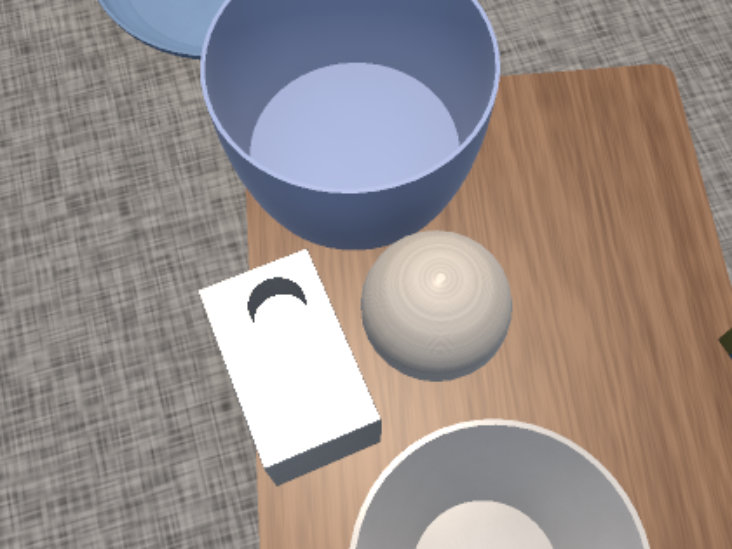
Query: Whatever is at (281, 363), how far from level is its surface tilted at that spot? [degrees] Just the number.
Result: 0
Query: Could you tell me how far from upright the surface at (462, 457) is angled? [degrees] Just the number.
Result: 25
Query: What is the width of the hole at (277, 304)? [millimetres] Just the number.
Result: 28
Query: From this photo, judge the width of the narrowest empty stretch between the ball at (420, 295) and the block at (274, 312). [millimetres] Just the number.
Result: 11
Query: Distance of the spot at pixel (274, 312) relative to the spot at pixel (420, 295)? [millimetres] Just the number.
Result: 83
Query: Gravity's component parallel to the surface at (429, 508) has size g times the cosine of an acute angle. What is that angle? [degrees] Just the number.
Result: 26
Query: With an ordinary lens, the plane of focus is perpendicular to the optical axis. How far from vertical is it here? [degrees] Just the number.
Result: 68
